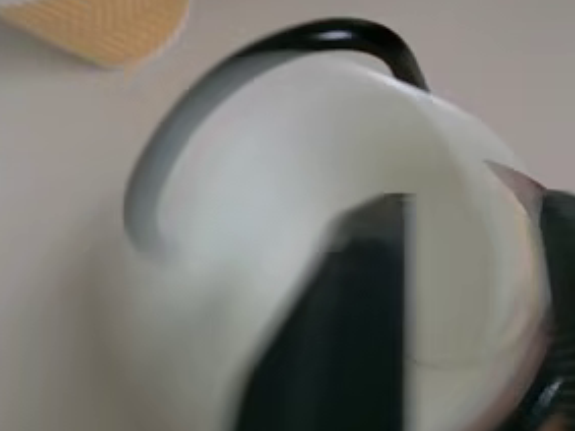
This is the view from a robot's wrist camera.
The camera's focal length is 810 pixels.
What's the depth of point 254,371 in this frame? 7 cm
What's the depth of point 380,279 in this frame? 8 cm
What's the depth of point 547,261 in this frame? 9 cm
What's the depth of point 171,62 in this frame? 31 cm
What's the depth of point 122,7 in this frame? 28 cm
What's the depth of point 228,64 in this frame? 15 cm
